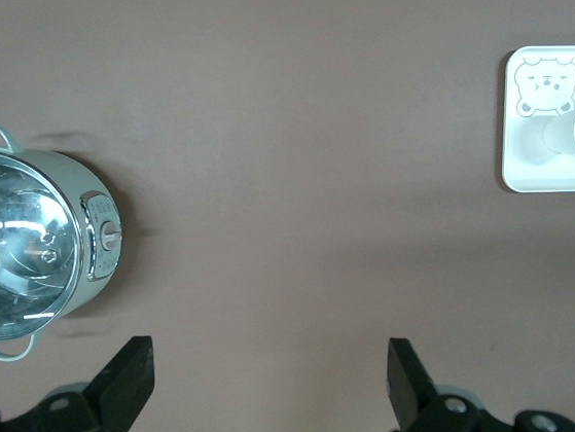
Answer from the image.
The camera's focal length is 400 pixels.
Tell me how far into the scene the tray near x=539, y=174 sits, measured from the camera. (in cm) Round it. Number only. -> 61
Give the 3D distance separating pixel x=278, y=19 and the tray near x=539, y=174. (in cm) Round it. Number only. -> 47
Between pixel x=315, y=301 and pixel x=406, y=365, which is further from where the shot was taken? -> pixel x=315, y=301
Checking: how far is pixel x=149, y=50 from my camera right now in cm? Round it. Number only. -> 60
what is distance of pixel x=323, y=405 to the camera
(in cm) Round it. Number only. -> 67
